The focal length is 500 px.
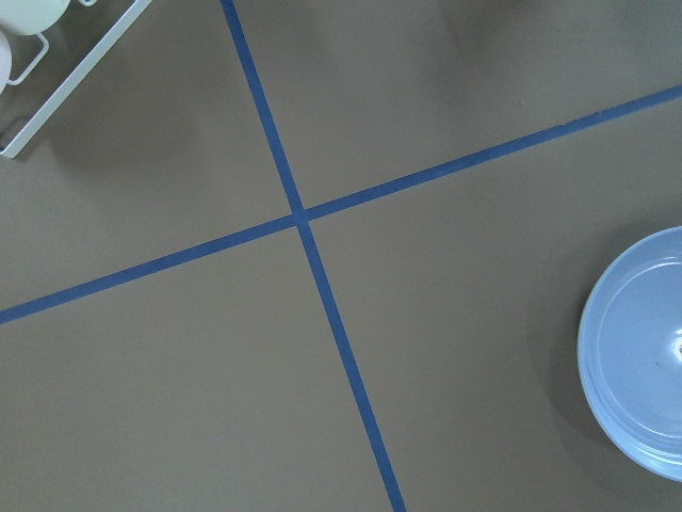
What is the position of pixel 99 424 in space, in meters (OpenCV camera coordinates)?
(-0.190, 0.130, 0.388)

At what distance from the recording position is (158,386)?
39.2 cm

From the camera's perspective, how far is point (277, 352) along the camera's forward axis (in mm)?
396

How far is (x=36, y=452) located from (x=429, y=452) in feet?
1.01

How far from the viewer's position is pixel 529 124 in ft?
1.36

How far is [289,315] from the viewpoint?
1.307ft

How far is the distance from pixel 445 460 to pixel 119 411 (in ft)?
0.86

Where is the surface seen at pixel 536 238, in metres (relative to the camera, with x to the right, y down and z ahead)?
(0.161, -0.017, 0.410)

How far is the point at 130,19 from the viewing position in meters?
0.40

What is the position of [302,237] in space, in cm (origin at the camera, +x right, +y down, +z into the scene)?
(-3.2, -1.8, 40.2)

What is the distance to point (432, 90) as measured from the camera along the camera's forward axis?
41.2 centimetres

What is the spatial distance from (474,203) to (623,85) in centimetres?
16.4

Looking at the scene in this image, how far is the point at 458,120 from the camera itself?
1.351ft

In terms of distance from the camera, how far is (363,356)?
1.309 feet

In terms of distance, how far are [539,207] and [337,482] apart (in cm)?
27.7

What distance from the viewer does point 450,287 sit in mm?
405

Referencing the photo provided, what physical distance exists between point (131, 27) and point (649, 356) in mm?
504

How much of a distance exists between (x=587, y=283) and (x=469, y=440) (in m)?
0.16

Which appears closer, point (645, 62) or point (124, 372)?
point (124, 372)
